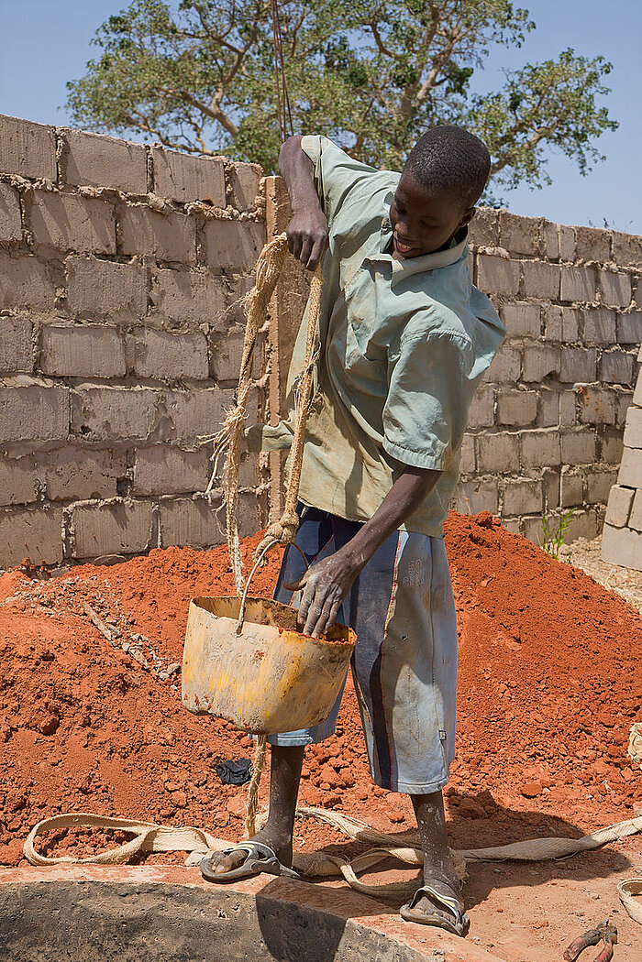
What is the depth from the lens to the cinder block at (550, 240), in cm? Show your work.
Opposite edges: (549, 221), (552, 259)
True span across the line of sight: about 29.0 cm
Span in the image = sqrt((552 - 549)^2 + (259 - 221)^2) = 38 px
Focal length: about 900 px
Distance from the camera = focal length * true span / span in the image = 900 * 29.0 / 38 = 686.8 cm
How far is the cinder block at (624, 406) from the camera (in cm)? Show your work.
Opposite edges: (624, 390), (620, 428)
True span across the line of sight: about 34.0 cm
Span in the image = sqrt((624 - 620)^2 + (428 - 390)^2) = 38 px
Distance from the camera = focal length * true span / span in the image = 900 * 34.0 / 38 = 805.3 cm
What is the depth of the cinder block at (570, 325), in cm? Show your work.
Opposite edges: (570, 307), (570, 342)
True span across the line of sight: about 28.0 cm
Span in the image = 342 - 307 = 35 px
Distance from the camera = focal length * true span / span in the image = 900 * 28.0 / 35 = 720.0 cm
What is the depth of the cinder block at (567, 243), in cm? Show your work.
Opposite edges: (565, 226), (567, 261)
True span across the line of sight: about 27.8 cm
Span in the image = sqrt((567 - 565)^2 + (261 - 226)^2) = 35 px
Distance from the camera = focal length * true span / span in the image = 900 * 27.8 / 35 = 714.9 cm
